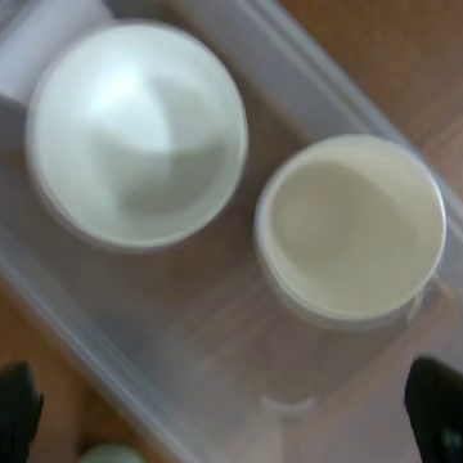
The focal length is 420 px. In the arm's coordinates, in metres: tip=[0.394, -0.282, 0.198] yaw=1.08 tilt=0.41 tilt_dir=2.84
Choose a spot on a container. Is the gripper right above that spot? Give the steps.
Container: at (248, 386)
Spot straight below the gripper: (249, 263)
Gap right in the image ≈ 0.001 m
Gap up in the image ≈ -0.093 m
Image right, in the arm's axes = (cos(yaw), sin(yaw)) = (cos(1.08), sin(1.08)) = (0.471, 0.882)
Image up, in the arm's axes = (-sin(yaw), cos(yaw)) = (-0.882, 0.471)
Move = gap right × image right + gap up × image up = 0.001 × (0.471, 0.882) + (-0.093) × (-0.882, 0.471) = (0.082, -0.043) m
New position = tip + move = (0.394, -0.282) + (0.082, -0.043) = (0.476, -0.325) m
Distance to move = √(0.082² + (-0.043)²) = 0.093 m
Lined up (within 0.02 m)? 0.093 ≥ 0.02, so no
